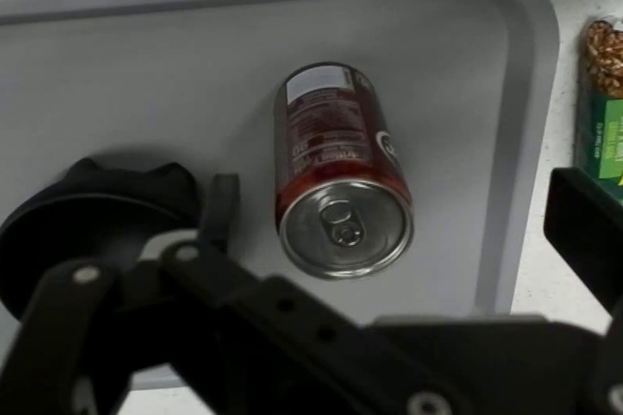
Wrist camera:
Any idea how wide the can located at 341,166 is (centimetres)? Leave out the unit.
5.3
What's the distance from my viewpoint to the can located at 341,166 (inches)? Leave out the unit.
8.8
